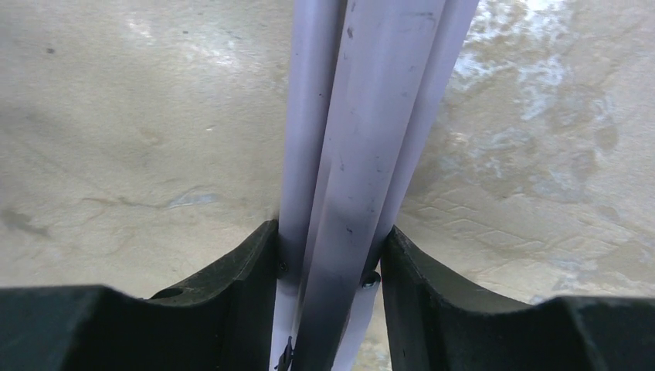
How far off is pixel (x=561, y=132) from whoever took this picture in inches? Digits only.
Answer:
4.7
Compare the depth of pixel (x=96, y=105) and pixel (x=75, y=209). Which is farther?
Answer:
pixel (x=75, y=209)
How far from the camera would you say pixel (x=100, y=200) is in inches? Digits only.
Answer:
5.9
